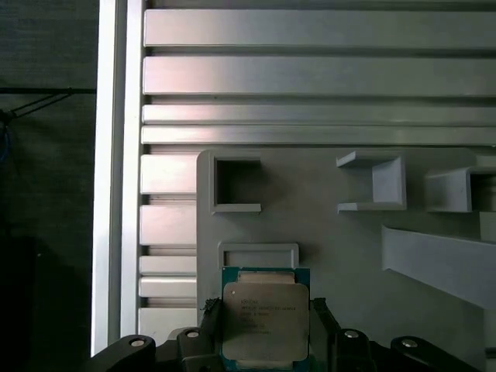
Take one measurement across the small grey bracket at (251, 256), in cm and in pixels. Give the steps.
True size ≈ 5.6 cm
Edge pixels: (218, 256), (297, 256)
Size in the image = 297 − 218 = 79 px
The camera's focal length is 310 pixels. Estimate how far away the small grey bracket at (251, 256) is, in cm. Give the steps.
Distance = focal length × true size / size in the image = 310 × 5.6 / 79 = 22.0 cm
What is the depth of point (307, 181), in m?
0.235
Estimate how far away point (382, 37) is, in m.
0.247
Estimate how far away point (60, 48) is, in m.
1.122
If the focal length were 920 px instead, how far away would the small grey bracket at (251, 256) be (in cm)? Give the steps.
Distance = focal length × true size / size in the image = 920 × 5.6 / 79 = 65.2 cm
